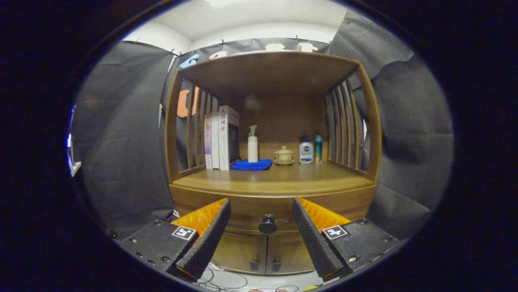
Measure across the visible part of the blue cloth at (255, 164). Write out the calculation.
Actual span ≈ 15.1 cm
Opposite edges: (231, 165), (271, 164)
Apparent span = sqrt((271 - 231)^2 + (165 - 164)^2) = 40 px
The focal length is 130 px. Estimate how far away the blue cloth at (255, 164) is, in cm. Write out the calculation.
Distance = focal length * actual span / apparent span = 130 * 15.1 / 40 = 49.1 cm
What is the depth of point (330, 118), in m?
0.544
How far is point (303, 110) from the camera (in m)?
0.593
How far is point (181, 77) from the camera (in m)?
0.302
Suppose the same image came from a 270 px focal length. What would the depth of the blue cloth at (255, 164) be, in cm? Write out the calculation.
Distance = focal length * actual span / apparent span = 270 * 15.1 / 40 = 101.9 cm
